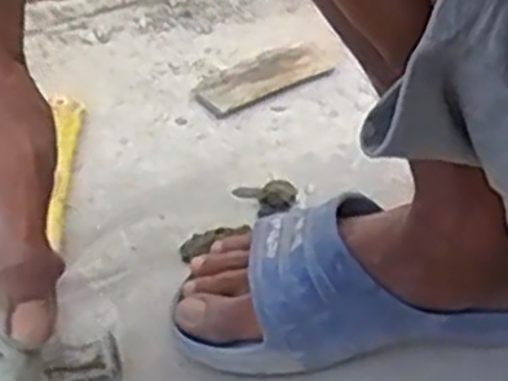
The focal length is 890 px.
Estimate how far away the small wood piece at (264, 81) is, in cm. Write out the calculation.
Edges: (200, 104), (325, 51)
Physical span ≈ 11.8 cm
Apparent span = √((325 − 200)² + (104 − 51)²) = 136 px
Distance from the camera = focal length × physical span / apparent span = 890 × 11.8 / 136 = 77.2 cm
